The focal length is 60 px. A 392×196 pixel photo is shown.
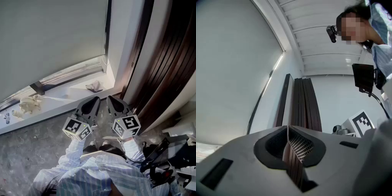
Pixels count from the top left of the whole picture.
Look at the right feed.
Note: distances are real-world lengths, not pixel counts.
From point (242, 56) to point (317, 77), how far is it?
2.14 metres

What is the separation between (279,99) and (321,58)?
1744mm

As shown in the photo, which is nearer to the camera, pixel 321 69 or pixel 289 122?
pixel 289 122

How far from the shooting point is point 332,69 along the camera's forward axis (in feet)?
5.46

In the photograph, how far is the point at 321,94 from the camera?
1676 millimetres

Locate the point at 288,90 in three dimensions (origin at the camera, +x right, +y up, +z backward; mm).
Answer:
(-69, 94, -720)

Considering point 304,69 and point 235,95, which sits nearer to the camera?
point 235,95

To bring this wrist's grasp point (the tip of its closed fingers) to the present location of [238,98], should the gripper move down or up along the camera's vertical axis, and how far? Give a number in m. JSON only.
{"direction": "up", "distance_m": 0.050}

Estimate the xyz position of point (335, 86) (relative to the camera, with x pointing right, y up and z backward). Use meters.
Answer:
(1.302, 0.357, -1.625)

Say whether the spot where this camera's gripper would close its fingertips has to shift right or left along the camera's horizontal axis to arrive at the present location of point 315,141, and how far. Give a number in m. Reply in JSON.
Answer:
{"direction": "right", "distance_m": 0.032}

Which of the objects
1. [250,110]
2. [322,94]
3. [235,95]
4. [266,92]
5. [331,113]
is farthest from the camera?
[322,94]

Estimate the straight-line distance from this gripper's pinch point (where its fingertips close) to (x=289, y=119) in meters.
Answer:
0.60

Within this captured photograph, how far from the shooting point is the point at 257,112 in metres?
0.60

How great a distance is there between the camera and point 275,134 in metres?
0.07

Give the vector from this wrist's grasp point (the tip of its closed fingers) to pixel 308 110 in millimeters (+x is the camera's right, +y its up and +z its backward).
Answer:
(160, -83, -513)

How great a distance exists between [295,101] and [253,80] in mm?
591

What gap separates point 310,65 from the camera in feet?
5.79

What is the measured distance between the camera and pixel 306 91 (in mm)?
741

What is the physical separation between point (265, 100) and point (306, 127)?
0.56 metres

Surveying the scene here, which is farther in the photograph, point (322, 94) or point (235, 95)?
point (322, 94)

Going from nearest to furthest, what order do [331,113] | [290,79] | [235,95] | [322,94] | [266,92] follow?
[235,95] < [266,92] < [290,79] < [331,113] < [322,94]

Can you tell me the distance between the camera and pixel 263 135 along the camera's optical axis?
0.198 feet

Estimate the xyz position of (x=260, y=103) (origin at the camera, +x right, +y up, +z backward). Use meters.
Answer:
(-0.411, -0.066, -0.649)

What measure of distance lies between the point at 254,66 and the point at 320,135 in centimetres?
86.0

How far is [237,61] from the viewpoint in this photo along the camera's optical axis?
372mm

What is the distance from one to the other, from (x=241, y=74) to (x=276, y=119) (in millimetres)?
626

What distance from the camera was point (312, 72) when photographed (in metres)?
1.95
